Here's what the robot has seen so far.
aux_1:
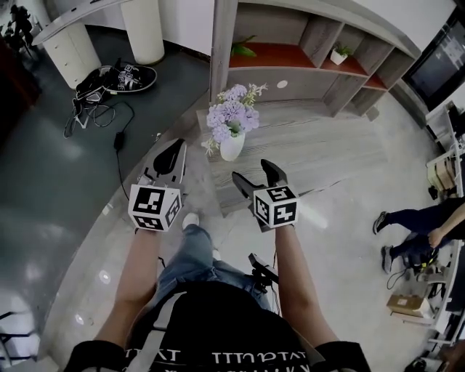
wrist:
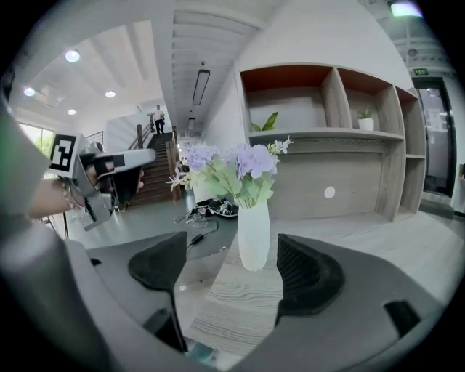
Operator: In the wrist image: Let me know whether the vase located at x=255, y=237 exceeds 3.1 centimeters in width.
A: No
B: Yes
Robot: B
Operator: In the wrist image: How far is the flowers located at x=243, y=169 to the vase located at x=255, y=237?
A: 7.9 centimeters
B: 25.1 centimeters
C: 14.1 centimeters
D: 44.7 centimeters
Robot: C
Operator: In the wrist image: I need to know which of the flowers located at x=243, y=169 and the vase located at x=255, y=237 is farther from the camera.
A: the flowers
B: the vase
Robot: B
